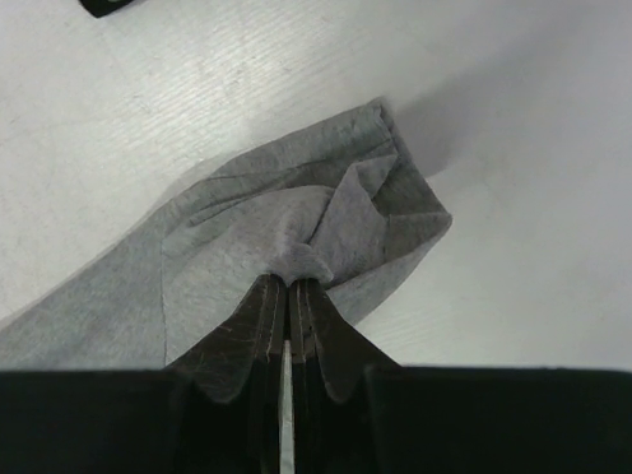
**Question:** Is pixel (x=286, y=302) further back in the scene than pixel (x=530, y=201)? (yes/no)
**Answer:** No.

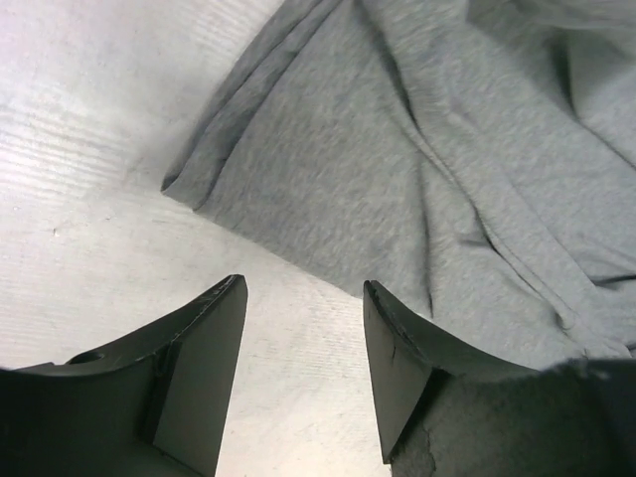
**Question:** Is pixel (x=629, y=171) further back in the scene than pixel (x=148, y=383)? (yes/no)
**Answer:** Yes.

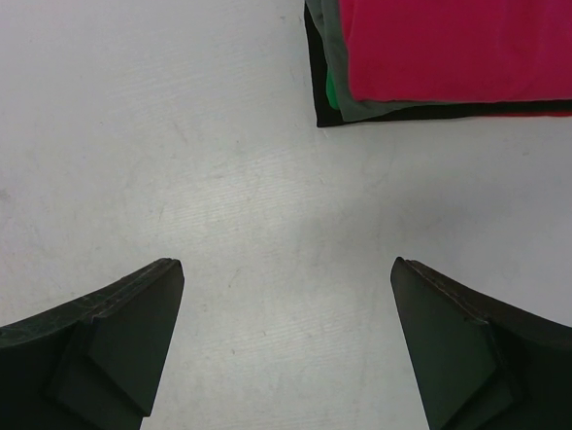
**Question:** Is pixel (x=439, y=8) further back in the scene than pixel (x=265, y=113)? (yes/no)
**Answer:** No.

